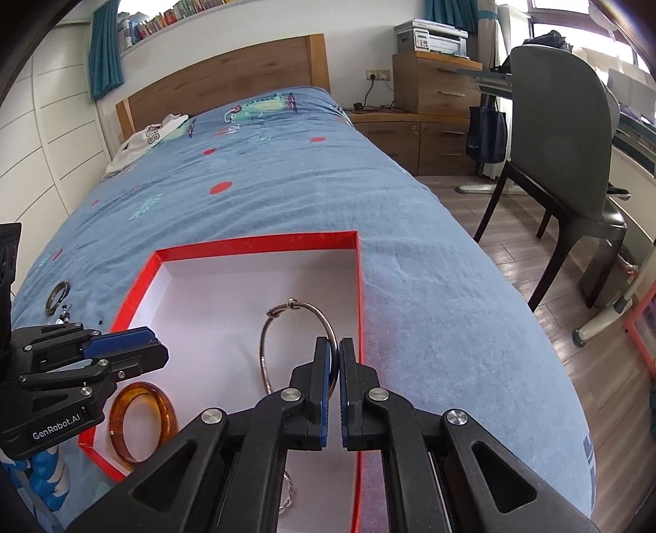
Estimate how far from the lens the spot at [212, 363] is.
16.6 cm

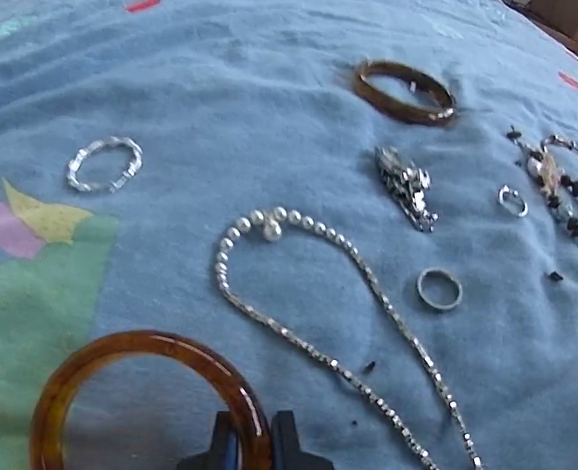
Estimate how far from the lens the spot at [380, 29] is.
36.6 cm

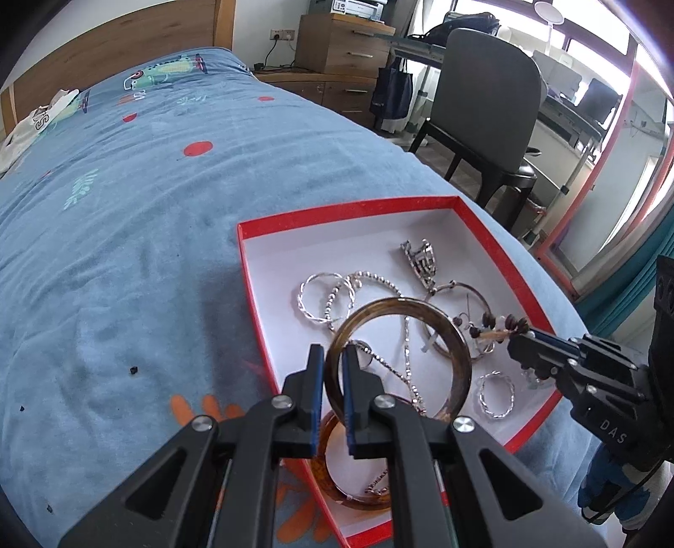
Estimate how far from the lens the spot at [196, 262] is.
18.2 cm

